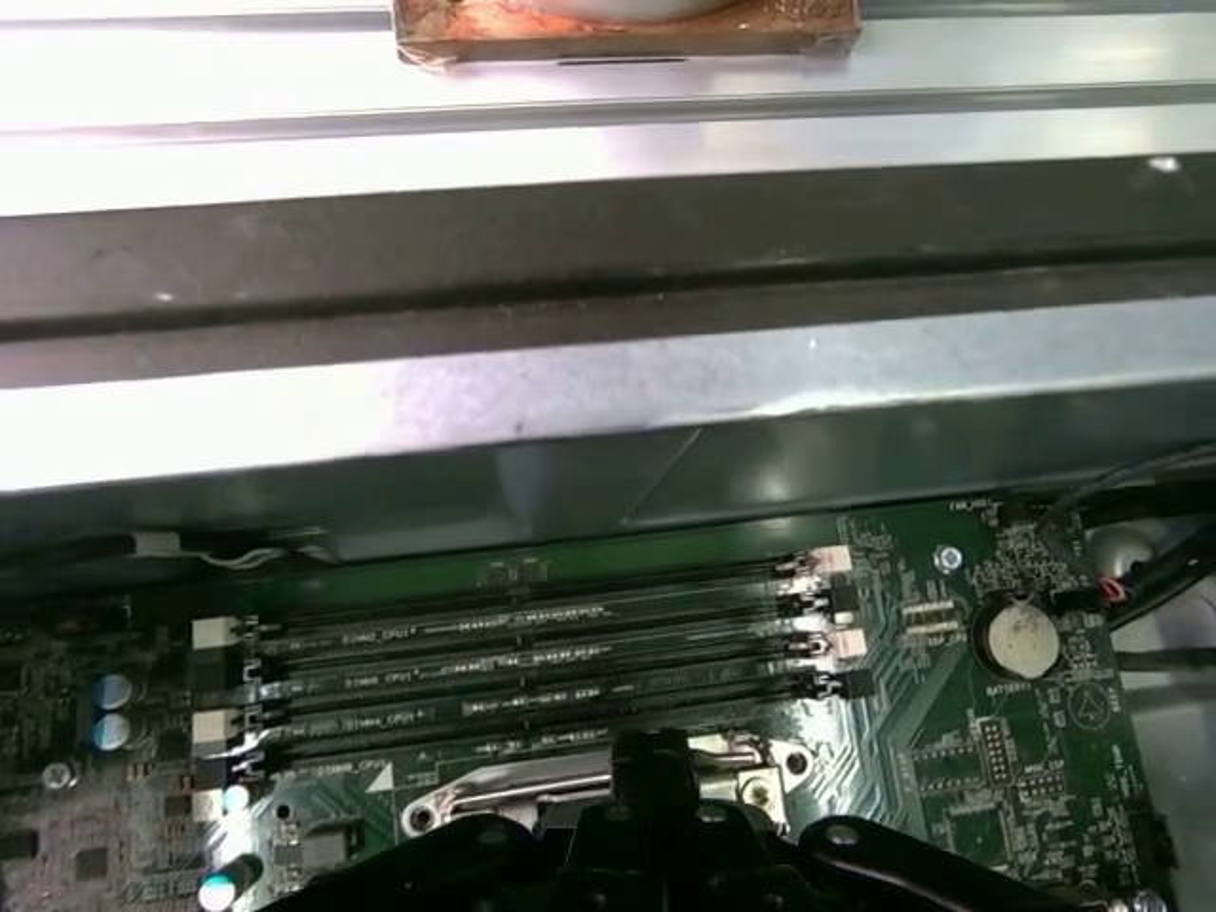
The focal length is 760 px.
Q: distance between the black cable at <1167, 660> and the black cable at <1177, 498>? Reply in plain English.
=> About 5.2cm, straight-line.
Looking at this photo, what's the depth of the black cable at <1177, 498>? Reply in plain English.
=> The camera is 23.9cm from the black cable at <1177, 498>.
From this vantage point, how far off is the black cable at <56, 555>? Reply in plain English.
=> 14.0cm.
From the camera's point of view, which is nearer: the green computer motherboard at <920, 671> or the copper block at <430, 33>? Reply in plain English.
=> The green computer motherboard sits closer.
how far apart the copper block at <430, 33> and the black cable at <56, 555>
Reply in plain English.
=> It's about 19.4cm.
